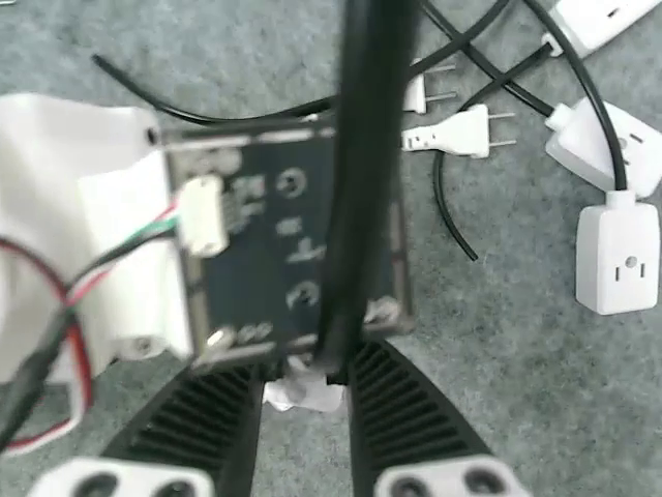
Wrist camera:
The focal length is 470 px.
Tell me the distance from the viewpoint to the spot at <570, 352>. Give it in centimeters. Approximately 23.7 cm.
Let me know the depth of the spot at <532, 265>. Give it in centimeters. Roughly 23.6 cm from the viewpoint.
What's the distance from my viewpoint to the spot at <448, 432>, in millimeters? Around 88 mm.
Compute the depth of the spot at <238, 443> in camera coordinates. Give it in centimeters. Its depth is about 8.7 cm.
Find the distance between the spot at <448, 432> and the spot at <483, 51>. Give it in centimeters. roughly 20.4 cm
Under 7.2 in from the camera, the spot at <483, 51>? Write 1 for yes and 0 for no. 0
